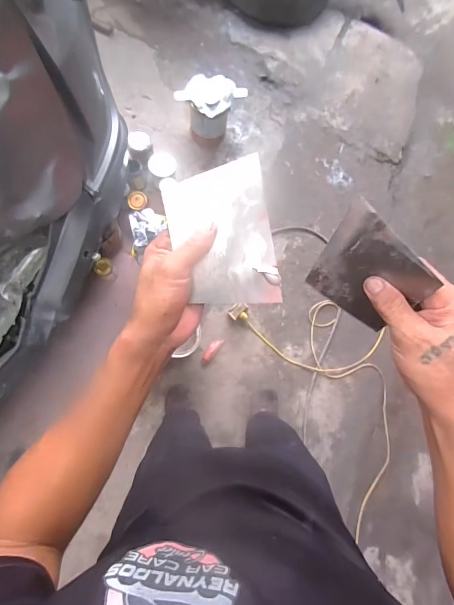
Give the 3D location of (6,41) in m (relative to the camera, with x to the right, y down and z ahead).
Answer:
(-0.401, -0.476, 0.612)

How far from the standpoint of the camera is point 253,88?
154.3 centimetres

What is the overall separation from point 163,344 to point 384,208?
1.528 metres

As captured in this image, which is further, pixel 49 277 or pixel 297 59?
pixel 297 59

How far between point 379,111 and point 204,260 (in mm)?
1801

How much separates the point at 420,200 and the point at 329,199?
1.424 ft

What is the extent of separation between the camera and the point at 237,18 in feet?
5.272

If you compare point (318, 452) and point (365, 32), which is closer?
point (318, 452)

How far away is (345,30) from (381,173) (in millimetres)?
756

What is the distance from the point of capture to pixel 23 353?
0.826 m

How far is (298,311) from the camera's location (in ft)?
4.769

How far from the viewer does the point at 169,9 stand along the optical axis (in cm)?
158.5

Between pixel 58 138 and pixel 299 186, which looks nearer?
pixel 58 138

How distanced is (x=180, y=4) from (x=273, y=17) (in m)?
0.447

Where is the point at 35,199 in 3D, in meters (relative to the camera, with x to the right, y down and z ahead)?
(-0.462, -0.249, 0.810)

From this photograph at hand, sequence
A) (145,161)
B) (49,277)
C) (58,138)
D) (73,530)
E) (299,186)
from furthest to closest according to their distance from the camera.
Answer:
1. (299,186)
2. (145,161)
3. (49,277)
4. (58,138)
5. (73,530)

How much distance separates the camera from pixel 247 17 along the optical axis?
5.279ft

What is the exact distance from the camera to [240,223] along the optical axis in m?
0.337

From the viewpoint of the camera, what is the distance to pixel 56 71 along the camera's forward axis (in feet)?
2.245

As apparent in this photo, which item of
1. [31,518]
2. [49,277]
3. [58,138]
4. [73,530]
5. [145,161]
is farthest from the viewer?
[145,161]

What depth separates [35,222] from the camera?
32.75 inches

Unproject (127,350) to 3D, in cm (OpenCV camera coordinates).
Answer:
(-9.1, 4.4, 30.7)

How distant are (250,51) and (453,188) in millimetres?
1181
